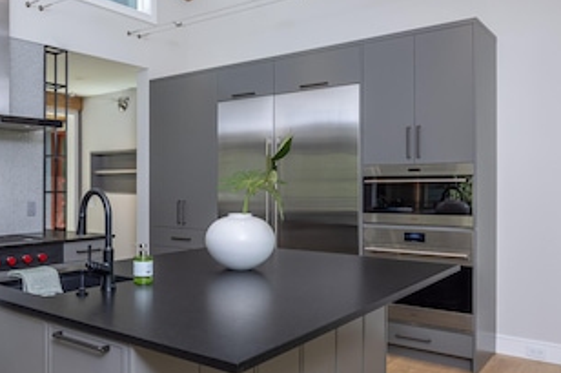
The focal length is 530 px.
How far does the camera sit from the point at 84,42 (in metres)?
4.61

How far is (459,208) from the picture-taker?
3.72 m

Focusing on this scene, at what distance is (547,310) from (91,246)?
326 centimetres

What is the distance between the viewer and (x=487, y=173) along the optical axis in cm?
394

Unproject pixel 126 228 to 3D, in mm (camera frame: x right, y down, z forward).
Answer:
(-1880, 508, 6208)

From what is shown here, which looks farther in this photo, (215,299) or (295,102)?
(295,102)

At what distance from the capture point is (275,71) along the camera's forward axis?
4370 millimetres

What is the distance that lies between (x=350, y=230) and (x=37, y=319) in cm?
281

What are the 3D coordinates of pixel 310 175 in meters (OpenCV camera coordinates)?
(0.20, -0.08, 4.23)

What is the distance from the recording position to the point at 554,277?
400 centimetres

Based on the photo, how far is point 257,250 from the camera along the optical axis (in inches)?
88.6

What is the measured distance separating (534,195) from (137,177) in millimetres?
3539

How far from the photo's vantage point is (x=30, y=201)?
4029 mm

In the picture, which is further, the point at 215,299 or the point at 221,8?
the point at 221,8

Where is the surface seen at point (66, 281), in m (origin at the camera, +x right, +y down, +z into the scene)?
(-0.87, 0.38, 2.03)

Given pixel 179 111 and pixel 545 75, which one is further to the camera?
pixel 179 111

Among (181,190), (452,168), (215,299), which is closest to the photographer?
(215,299)

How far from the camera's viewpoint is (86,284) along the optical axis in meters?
2.03

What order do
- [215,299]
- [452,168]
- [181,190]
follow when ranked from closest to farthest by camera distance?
[215,299] < [452,168] < [181,190]

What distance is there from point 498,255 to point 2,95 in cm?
373

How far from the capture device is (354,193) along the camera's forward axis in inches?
159

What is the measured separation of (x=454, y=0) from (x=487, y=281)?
2.04m

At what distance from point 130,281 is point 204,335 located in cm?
83
